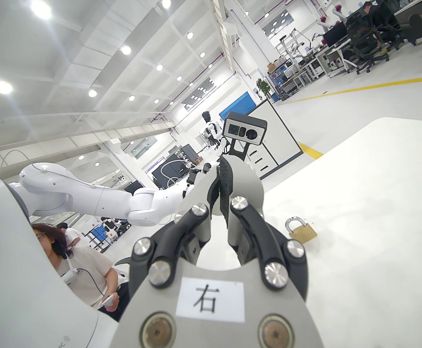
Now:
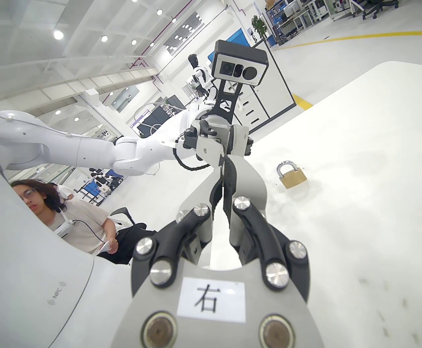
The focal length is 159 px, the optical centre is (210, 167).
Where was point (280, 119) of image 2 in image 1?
[289, 166]
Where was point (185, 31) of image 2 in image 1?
[199, 92]
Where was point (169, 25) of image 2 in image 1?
[187, 88]
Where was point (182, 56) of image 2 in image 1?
[196, 112]
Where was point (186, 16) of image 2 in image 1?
[201, 81]
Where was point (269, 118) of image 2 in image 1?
[278, 165]
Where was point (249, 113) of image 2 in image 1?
[258, 161]
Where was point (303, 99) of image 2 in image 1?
[309, 147]
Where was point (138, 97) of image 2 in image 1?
[155, 145]
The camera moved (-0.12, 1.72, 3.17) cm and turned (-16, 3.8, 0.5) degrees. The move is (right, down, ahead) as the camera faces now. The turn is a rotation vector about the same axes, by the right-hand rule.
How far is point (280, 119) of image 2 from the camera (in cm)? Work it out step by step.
In image 1: (289, 166)
Lens distortion: small
With the camera's turn undone = (289, 166) rotated by (16, -3.8, -0.5) degrees = (279, 120)
Parallax in x = 279 - 280 = -1 px, too small to triangulate
Depth: about 190.5 cm
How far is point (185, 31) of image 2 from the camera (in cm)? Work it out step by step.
In image 1: (199, 92)
Lens distortion: too large to triangulate
Depth: about 500.1 cm
